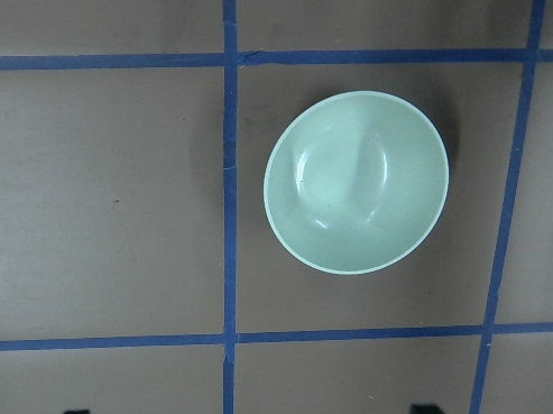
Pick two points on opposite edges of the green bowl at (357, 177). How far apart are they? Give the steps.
Physical size ≈ 13.5 cm
Edge pixels: (288, 250), (423, 115)
Size in pixels = √((423 - 288)² + (250 - 115)²) = 191 px
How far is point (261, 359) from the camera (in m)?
0.48
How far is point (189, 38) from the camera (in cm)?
39.5
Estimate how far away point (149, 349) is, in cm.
47.4
